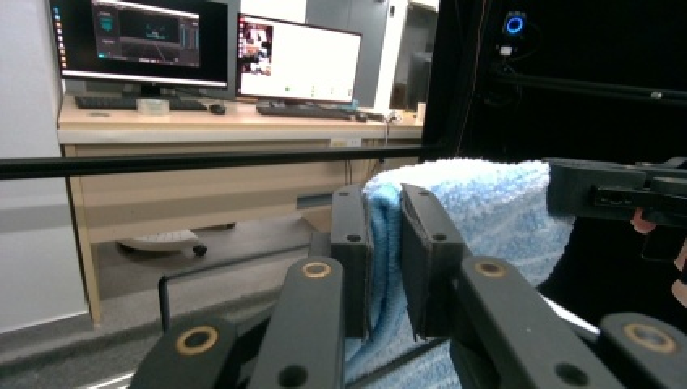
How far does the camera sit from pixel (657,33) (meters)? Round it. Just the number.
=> 1.05
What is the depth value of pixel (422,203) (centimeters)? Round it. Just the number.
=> 9
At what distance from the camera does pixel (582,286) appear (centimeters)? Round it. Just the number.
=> 126
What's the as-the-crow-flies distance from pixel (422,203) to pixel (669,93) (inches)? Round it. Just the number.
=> 53
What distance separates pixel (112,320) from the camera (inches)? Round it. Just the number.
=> 51
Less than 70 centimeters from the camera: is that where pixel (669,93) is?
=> no
